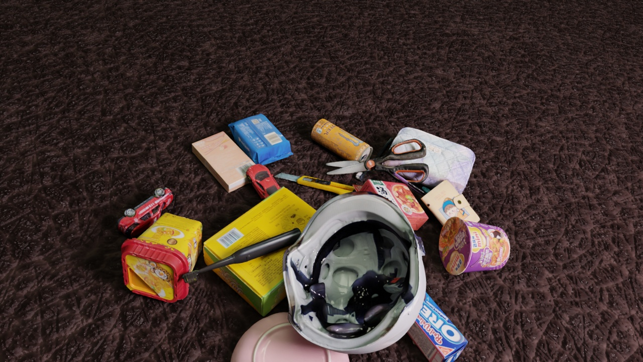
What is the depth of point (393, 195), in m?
0.942
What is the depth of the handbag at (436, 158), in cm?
107.0
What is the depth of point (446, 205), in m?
0.969
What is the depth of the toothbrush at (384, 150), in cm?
110.5
